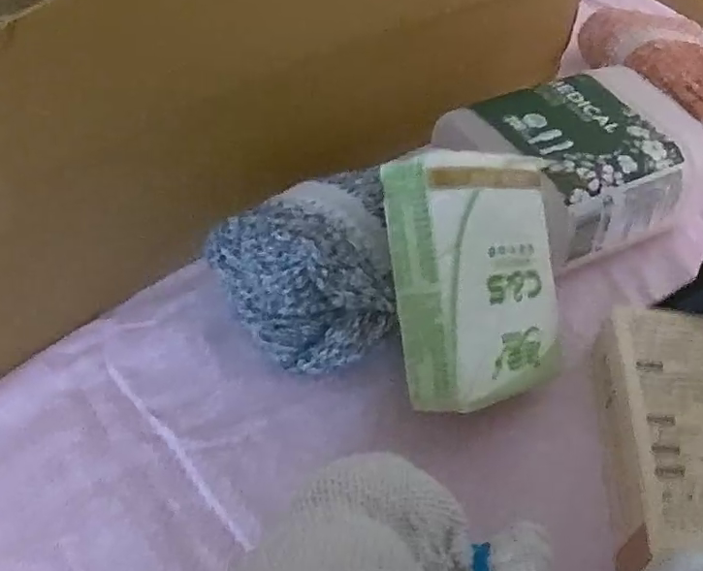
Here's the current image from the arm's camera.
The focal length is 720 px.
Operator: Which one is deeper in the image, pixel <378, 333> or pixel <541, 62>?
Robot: pixel <541, 62>
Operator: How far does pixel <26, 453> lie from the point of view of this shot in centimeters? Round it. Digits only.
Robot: 19
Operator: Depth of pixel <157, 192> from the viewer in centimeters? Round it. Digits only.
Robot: 20
